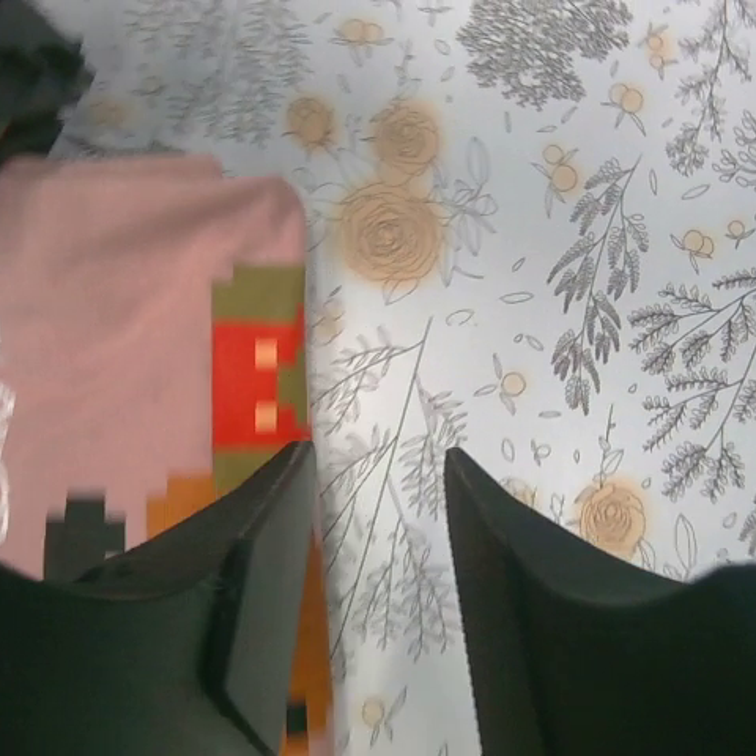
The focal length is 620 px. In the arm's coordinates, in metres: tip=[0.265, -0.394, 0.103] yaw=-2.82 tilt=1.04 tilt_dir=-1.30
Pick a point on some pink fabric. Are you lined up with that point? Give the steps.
Pink fabric: pixel (68, 306)
Where the gripper would land if it went straight down: (355, 467)
Gap right in the image ~ -0.101 m
Gap up in the image ~ 0.052 m
Image right, in the arm's axes = (cos(yaw), sin(yaw)) = (cos(-2.82), sin(-2.82)) = (-0.949, -0.316)
Image up, in the arm's axes = (-sin(yaw), cos(yaw)) = (0.316, -0.949)
Move = gap right * image right + gap up * image up = -0.101 * (-0.949, -0.316) + 0.052 * (0.316, -0.949) = (0.112, -0.017) m
New position = tip + move = (0.265, -0.394) + (0.112, -0.017) = (0.377, -0.411) m
Length of the move = sqrt(0.112**2 + (-0.017)**2) = 0.113 m
Lined up (within 0.02 m)? 0.113 >= 0.02, so no
